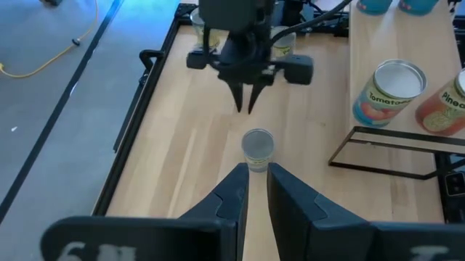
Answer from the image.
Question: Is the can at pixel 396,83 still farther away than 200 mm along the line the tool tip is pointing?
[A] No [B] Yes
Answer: [B] Yes

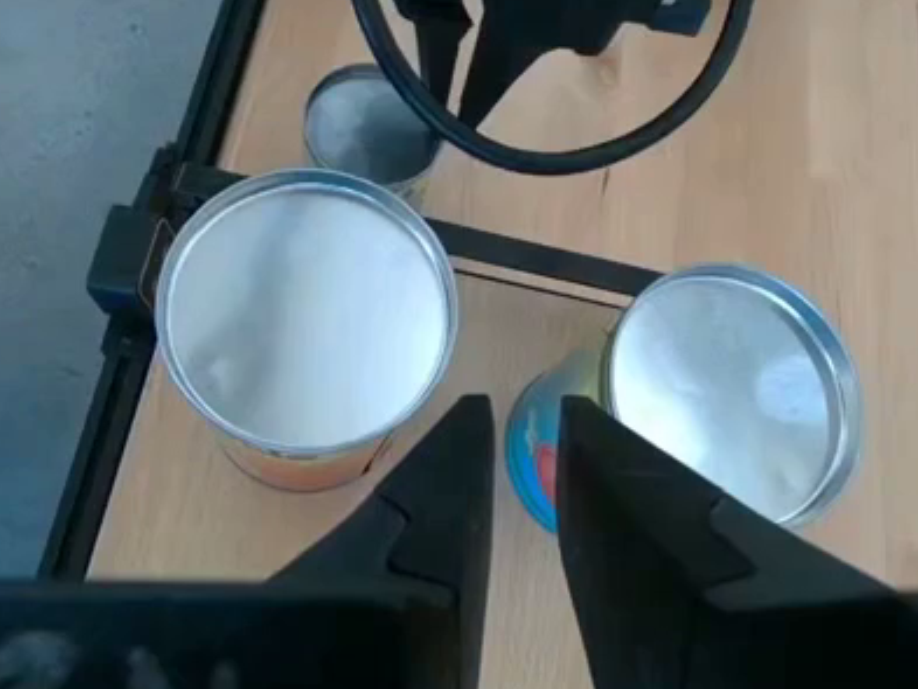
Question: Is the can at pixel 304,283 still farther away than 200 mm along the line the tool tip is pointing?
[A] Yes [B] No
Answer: [B] No

